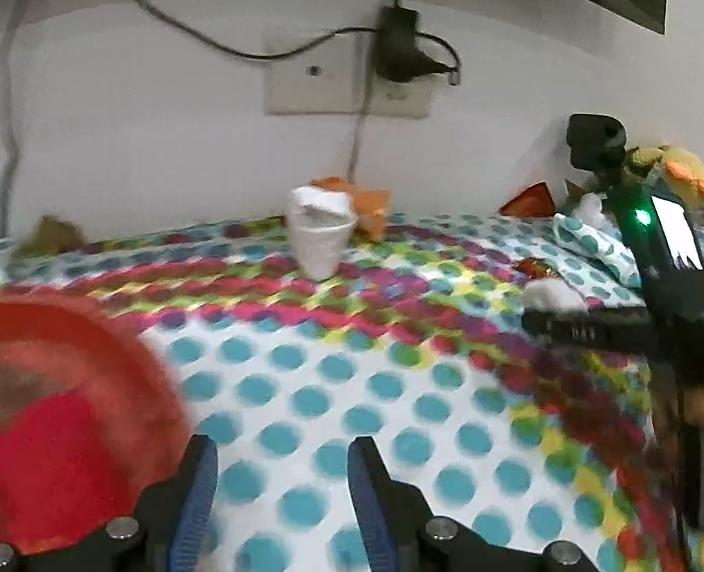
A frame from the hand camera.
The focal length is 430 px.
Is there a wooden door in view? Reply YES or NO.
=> NO
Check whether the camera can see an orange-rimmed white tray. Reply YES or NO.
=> NO
Locate the red tray with one point.
=> (156, 367)
